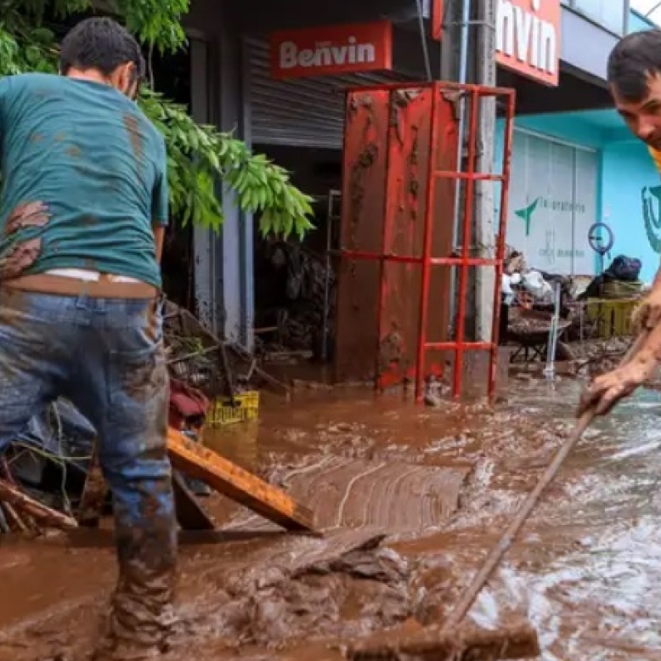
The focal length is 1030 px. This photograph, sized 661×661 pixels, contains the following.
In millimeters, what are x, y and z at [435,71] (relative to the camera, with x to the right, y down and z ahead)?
(1477, -3649, 14583)

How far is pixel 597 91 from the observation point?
16.7 meters

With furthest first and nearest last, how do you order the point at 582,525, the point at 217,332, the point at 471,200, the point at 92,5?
the point at 217,332 → the point at 471,200 → the point at 92,5 → the point at 582,525

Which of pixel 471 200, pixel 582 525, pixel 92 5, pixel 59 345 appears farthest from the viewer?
pixel 471 200

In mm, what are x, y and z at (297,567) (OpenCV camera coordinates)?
(-111, 799, 3454)

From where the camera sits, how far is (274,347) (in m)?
12.1

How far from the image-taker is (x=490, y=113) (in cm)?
993

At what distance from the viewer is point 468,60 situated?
9.98 meters

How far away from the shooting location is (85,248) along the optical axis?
8.88 ft

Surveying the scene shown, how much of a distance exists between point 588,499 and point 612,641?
6.54 ft

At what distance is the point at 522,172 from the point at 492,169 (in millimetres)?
9494

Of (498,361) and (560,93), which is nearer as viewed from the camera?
(498,361)

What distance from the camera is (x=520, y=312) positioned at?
12220mm

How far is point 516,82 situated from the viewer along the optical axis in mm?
16140

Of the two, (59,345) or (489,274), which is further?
(489,274)

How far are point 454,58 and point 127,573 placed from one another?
795 centimetres

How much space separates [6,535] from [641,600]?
2470 mm

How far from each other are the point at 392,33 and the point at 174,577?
8.83m

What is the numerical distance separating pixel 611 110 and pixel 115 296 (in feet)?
60.5

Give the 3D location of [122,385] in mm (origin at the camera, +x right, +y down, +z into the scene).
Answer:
(-574, 151, 2809)

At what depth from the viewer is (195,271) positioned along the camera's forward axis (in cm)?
1043

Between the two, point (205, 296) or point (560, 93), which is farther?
point (560, 93)

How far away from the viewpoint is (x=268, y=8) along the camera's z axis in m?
10.5
